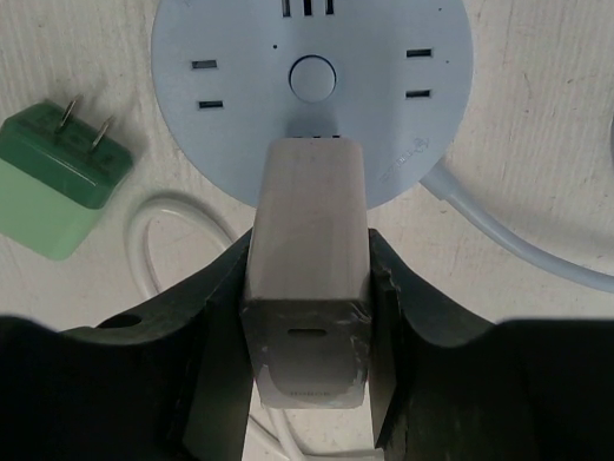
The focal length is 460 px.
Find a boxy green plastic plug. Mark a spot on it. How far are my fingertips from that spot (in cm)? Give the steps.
Where the fingertips would meet: pixel (315, 236), depth ≈ 14.9 cm
Boxy green plastic plug: pixel (50, 175), depth ≈ 15.8 cm
Forward = object depth − fingertip depth = 15.8 − 14.9 = 0.9 cm
Right of the fingertips ≈ -9.2 cm
Down from the fingertips ≈ -2.0 cm
Straight-line distance = √(forward² + right² + down²) = √(0.9² + (-9.2)² + (-2.0)²) = 9.5 cm
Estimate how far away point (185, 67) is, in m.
0.142
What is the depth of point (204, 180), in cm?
18.9
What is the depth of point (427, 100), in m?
0.147
